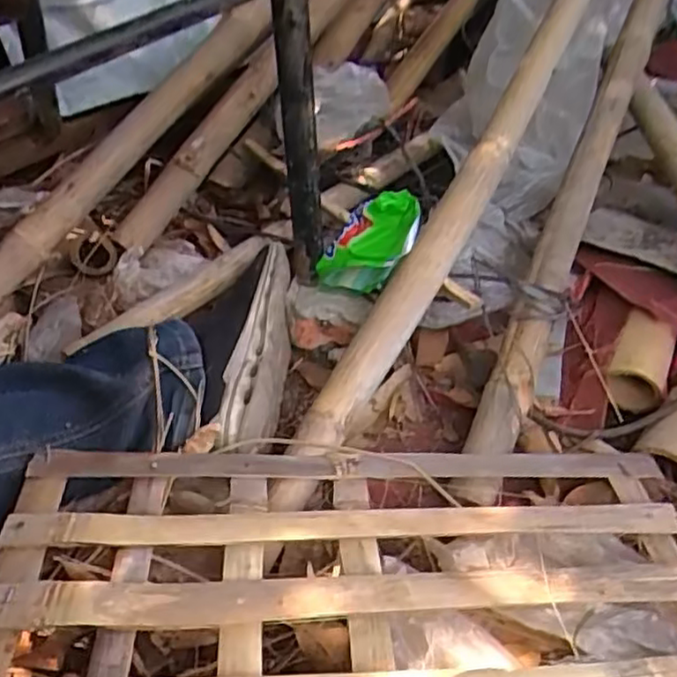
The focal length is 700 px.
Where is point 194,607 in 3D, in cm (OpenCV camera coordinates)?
(-9.7, 18.0, 46.8)

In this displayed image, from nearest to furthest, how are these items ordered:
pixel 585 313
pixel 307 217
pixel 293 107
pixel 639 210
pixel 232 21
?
pixel 293 107
pixel 307 217
pixel 585 313
pixel 639 210
pixel 232 21

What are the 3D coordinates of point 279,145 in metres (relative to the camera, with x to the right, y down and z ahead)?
(-0.092, -0.302, 1.096)

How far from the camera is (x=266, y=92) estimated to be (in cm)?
109.4

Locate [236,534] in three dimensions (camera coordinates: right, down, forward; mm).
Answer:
(-76, 147, 522)

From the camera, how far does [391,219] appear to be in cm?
79.7

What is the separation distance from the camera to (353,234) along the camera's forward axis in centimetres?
77.9

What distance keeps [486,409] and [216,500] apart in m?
0.276

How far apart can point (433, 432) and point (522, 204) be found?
338mm

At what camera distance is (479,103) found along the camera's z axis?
1.093 metres

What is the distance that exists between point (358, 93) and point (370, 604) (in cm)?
78.5

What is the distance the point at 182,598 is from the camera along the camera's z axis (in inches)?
18.65

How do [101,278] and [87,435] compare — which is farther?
[101,278]

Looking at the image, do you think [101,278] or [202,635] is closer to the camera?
[202,635]

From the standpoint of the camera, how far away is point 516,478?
2.012 feet

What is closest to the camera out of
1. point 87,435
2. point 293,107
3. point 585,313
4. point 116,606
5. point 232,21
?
point 116,606

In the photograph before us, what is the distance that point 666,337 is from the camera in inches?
29.64

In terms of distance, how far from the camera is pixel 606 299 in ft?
2.827

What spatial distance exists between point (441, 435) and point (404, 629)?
0.924 feet

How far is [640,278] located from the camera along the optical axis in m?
0.811

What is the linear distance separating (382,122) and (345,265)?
1.201 feet

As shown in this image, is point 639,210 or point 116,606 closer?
point 116,606

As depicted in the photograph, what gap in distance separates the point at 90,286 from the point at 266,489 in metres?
0.359
